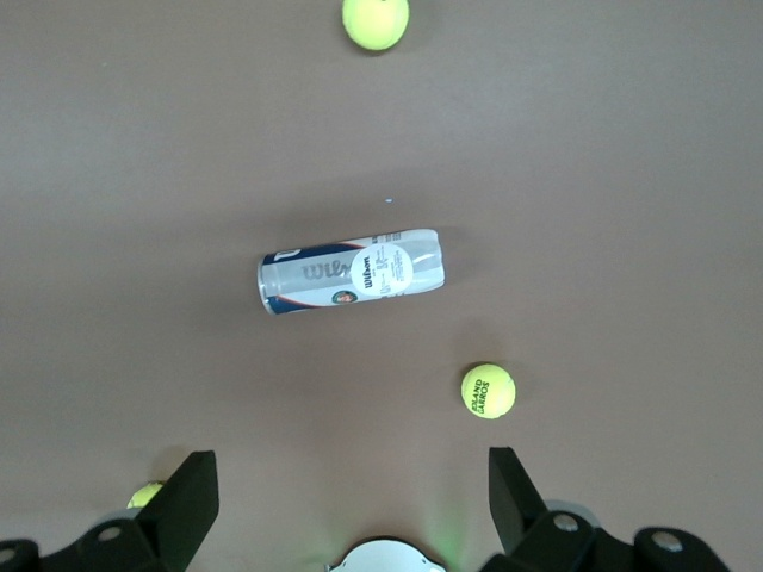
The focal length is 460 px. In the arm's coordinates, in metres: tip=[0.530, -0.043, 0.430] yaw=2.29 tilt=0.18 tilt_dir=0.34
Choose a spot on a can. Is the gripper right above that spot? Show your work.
Can: pixel (377, 267)
Where the gripper would land: (392, 250)
Error right in the image ~ -0.017 m
Error up in the image ~ -0.018 m
Image right, in the arm's axes = (cos(yaw), sin(yaw)) = (cos(2.29), sin(2.29)) = (-0.659, 0.752)
Image up, in the arm's axes = (-sin(yaw), cos(yaw)) = (-0.752, -0.659)
Move = error right * image right + error up * image up = -0.017 * (-0.659, 0.752) + (-0.018) * (-0.752, -0.659) = (0.025, -0.001) m
Target = tip + move = (0.530, -0.043) + (0.025, -0.001) = (0.555, -0.044) m
Length of the move = sqrt(0.025**2 + (-0.001)**2) = 0.025 m
Lined up (within 0.02 m)? 0.025 >= 0.02, so no
